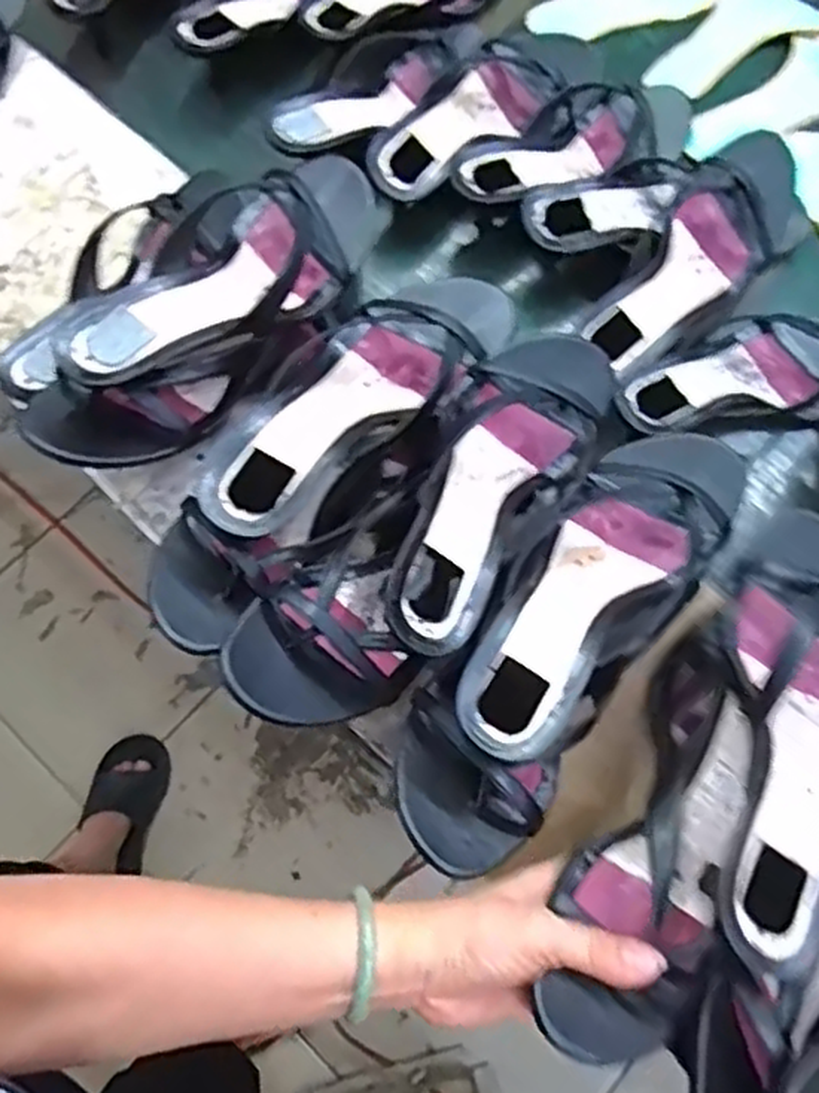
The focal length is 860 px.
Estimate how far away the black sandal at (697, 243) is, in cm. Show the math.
Opposite edges: (790, 152), (597, 347)
Actual size ~ 21.0 cm
Size in pixels = sqrt((790 - 597)**2 + (347 - 152)**2) = 274 px
Distance = focal length * actual size / size in pixels = 860 * 21.0 / 274 = 65.9 cm
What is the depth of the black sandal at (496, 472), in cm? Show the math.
Opposite edges: (567, 335), (420, 653)
Actual size ~ 20.9 cm
Size in pixels = sqrt((567 - 420)**2 + (653 - 335)**2) = 350 px
Distance = focal length * actual size / size in pixels = 860 * 20.9 / 350 = 51.4 cm
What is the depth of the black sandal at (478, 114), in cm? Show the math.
Opposite edges: (375, 186), (582, 42)
Actual size ~ 20.8 cm
Size in pixels = sqrt((582 - 375)**2 + (186 - 42)**2) = 252 px
Distance = focal length * actual size / size in pixels = 860 * 20.8 / 252 = 71.0 cm
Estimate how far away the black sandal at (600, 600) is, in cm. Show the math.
Opposite edges: (718, 440), (476, 748)
Actual size ~ 22.2 cm
Size in pixels = sqrt((718 - 476)**2 + (748 - 440)**2) = 392 px
Distance = focal length * actual size / size in pixels = 860 * 22.2 / 392 = 48.7 cm
